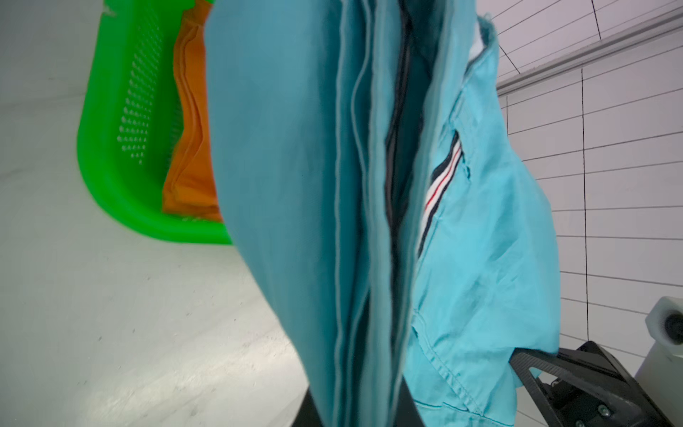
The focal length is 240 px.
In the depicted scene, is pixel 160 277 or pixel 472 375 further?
pixel 160 277

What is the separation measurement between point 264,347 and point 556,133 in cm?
81.1

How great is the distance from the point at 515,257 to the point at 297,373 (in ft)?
1.143

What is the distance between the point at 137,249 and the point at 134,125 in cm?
12.7

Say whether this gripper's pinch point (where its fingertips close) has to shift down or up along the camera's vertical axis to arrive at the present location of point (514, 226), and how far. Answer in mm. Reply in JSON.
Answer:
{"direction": "up", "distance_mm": 42}

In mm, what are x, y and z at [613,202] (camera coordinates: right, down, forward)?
(604, -23, 541)

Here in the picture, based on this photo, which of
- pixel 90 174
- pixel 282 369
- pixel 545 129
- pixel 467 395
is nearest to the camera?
pixel 90 174

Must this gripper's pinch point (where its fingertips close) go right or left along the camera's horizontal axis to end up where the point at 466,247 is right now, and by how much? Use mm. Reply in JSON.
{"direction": "right", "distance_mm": 80}

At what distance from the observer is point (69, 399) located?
22.4 cm

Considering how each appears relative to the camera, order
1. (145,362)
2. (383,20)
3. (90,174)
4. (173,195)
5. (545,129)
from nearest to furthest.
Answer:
1. (383,20)
2. (90,174)
3. (173,195)
4. (145,362)
5. (545,129)

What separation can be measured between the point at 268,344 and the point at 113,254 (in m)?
0.212

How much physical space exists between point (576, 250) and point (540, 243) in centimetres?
57.3

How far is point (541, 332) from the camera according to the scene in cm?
19.7

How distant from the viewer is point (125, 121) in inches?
7.28

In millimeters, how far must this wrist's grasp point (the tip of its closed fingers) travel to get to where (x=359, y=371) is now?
33

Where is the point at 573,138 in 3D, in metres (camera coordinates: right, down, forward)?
(0.566, -0.175, 0.597)

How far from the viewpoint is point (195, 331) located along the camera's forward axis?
0.947ft

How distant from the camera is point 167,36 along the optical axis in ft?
0.811

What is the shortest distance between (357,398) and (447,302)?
5.15 inches

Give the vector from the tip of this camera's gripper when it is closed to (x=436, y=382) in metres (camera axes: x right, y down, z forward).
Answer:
(0.066, 0.068, 0.084)

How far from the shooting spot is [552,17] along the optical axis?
1.627 ft

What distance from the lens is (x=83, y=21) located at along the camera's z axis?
233 mm

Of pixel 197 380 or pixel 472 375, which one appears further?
pixel 197 380

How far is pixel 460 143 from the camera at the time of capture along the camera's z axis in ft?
0.409

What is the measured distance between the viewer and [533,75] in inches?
25.41

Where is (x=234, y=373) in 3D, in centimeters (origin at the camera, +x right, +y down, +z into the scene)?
(-15.0, 19.8, 31.5)

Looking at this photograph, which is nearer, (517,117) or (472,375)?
(472,375)
